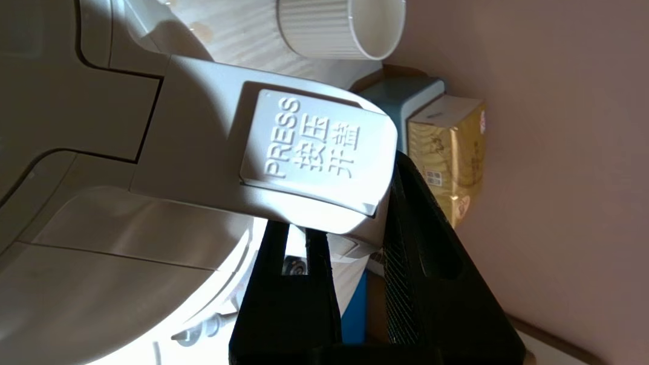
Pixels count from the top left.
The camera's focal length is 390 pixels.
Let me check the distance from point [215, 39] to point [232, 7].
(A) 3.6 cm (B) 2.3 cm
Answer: A
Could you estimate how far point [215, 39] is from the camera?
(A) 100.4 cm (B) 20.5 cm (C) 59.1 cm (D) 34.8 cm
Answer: D
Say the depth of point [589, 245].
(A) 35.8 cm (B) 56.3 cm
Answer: B
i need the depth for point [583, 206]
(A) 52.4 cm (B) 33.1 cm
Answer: A
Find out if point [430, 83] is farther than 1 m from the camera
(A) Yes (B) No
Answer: B
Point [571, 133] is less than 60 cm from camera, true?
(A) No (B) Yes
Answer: B
